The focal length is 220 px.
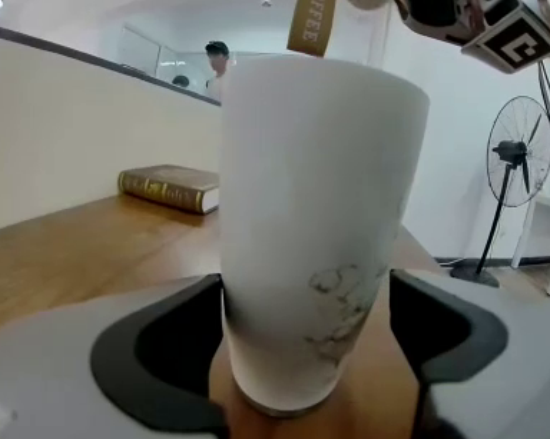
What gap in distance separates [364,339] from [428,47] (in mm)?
1920

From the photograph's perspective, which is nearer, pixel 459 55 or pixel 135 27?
pixel 459 55

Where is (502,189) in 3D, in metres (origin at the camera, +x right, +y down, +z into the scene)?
(1.624, -0.128, 1.052)

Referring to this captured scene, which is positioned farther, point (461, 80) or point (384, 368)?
point (461, 80)

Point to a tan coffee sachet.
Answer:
(314, 2)

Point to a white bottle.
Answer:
(318, 225)

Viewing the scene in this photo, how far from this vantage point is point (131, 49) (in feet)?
7.761

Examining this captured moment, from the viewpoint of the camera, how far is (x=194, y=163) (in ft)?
2.322

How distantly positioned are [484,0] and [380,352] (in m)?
0.313

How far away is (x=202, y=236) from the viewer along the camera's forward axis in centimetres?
32.7

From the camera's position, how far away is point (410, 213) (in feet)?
4.961

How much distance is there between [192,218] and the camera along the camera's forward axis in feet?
1.255

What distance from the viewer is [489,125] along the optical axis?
110.0 centimetres

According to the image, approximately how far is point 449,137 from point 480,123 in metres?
0.333

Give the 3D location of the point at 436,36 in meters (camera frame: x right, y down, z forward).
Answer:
(0.142, -0.160, 0.115)

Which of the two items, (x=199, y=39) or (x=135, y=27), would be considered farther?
(x=199, y=39)

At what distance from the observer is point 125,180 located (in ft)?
1.404

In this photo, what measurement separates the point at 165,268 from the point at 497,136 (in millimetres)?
1808

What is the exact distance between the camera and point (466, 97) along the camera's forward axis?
42.56 inches
